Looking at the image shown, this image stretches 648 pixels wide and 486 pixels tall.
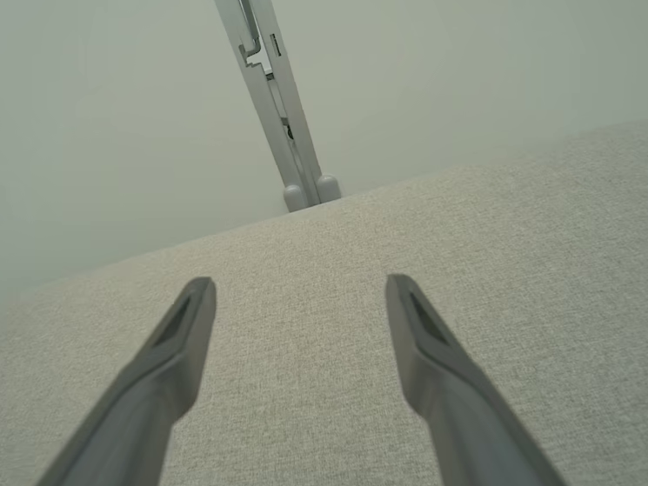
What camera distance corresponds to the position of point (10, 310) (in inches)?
18.59

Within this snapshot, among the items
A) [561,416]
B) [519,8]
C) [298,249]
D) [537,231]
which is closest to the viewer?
[561,416]

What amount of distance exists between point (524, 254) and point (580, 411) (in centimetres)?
12.5

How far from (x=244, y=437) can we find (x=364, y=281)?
14.5 centimetres

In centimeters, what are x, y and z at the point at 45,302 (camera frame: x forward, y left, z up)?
(45.8, 31.6, -6.9)

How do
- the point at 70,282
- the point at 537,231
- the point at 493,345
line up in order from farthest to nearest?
the point at 70,282
the point at 537,231
the point at 493,345

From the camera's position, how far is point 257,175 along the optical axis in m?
0.825

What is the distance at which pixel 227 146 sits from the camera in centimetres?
79.0

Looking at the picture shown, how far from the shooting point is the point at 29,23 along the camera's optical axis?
2.153 ft

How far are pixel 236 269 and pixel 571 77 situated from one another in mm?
674

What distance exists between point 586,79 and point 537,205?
531 millimetres

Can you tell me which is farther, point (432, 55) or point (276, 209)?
point (276, 209)

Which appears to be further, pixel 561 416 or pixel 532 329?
pixel 532 329

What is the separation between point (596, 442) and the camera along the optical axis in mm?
205

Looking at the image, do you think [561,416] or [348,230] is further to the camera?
[348,230]

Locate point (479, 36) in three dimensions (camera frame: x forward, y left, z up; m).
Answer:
(0.711, -0.246, 0.327)

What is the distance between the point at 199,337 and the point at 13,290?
1.101 m

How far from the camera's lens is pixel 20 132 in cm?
74.7

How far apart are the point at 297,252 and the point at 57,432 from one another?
0.236 metres

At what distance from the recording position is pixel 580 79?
2.471 ft

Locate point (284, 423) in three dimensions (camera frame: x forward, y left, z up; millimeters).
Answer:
(249, 23, -107)

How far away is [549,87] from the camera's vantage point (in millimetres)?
759

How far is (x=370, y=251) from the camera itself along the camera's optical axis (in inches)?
14.47
